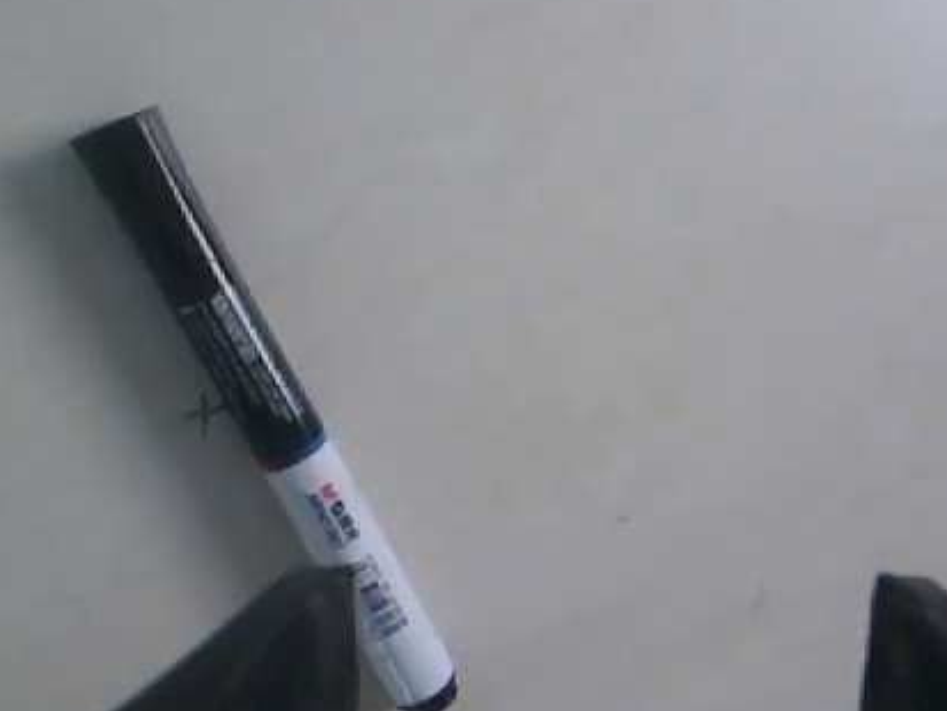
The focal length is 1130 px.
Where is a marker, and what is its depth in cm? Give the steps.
Pixel: (264, 409)
Opposite edges: (243, 434), (308, 399)
Apparent size = √((308 − 243)² + (434 − 399)²) = 74 px
Physical size ≈ 1.4 cm
Distance = focal length × physical size ÷ apparent size = 1130 × 1.4 ÷ 74 = 21.4 cm
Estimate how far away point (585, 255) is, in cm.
27.3
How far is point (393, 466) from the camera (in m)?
0.258
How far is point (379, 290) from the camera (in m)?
0.252
